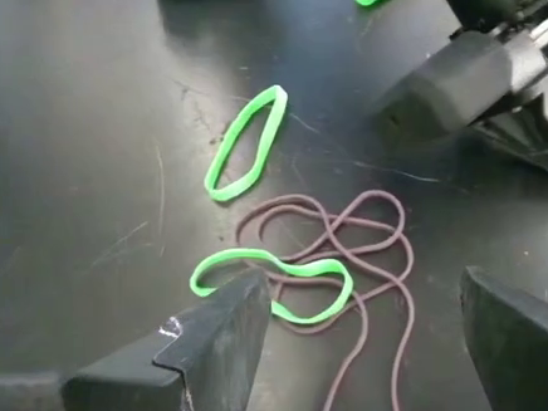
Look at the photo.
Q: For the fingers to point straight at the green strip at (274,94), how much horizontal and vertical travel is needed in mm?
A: 47 left / 40 up
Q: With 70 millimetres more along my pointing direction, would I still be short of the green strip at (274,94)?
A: Yes
